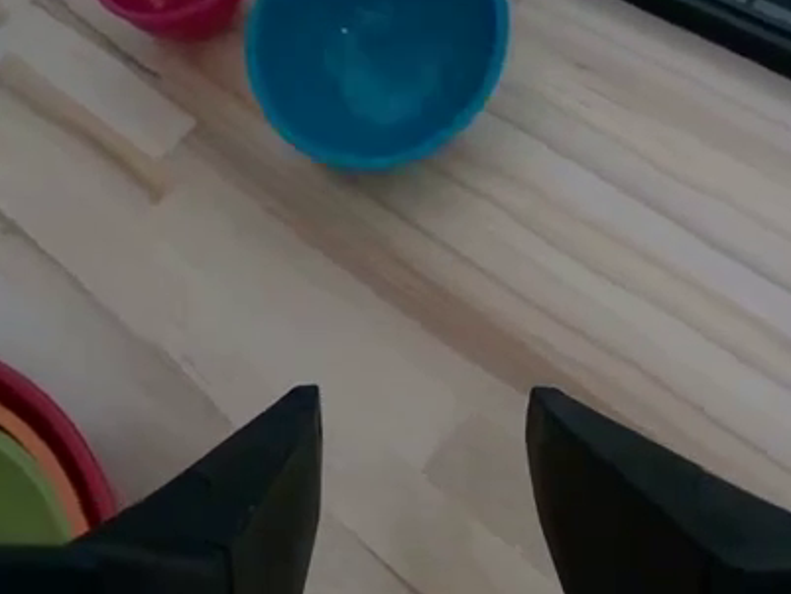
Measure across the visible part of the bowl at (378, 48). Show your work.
Actual size: about 15.7 cm
Opposite edges: (246, 55), (506, 55)
Size in pixels = 506 - 246 = 260 px
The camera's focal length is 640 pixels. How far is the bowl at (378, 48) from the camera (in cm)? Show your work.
Distance from the camera = focal length * actual size / size in pixels = 640 * 15.7 / 260 = 38.6 cm
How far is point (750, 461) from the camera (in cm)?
32.7
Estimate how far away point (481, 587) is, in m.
0.32
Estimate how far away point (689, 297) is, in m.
0.36
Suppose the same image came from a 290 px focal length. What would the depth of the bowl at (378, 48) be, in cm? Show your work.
Distance from the camera = focal length * actual size / size in pixels = 290 * 15.7 / 260 = 17.5 cm
